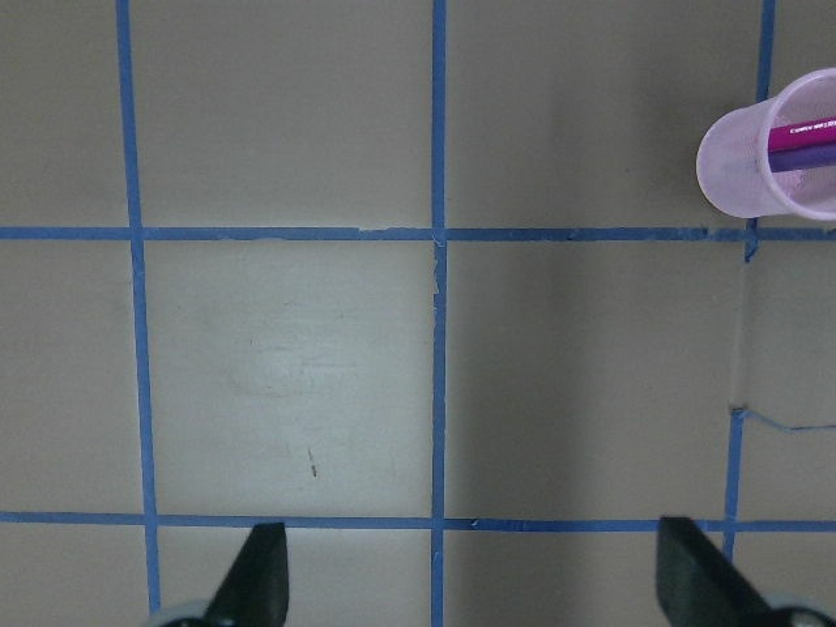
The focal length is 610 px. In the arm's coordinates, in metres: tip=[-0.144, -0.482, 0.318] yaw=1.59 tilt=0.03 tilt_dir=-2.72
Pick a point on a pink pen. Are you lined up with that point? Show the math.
Pink pen: pixel (817, 131)
Spot straight below the gripper: (445, 352)
Gap right in the image ≈ 0.241 m
Gap up in the image ≈ 0.150 m
Image right, in the arm's axes = (cos(yaw), sin(yaw)) = (cos(1.59), sin(1.59)) = (-0.019, 1.000)
Image up, in the arm's axes = (-sin(yaw), cos(yaw)) = (-1.000, -0.019)
Move = gap right × image right + gap up × image up = 0.241 × (-0.019, 1.000) + 0.150 × (-1.000, -0.019) = (-0.155, 0.238) m
New position = tip + move = (-0.144, -0.482) + (-0.155, 0.238) = (-0.299, -0.244) m
Length of the move = √((-0.155)² + 0.238²) = 0.284 m
Lined up (within 0.02 m)? 0.284 ≥ 0.02, so no
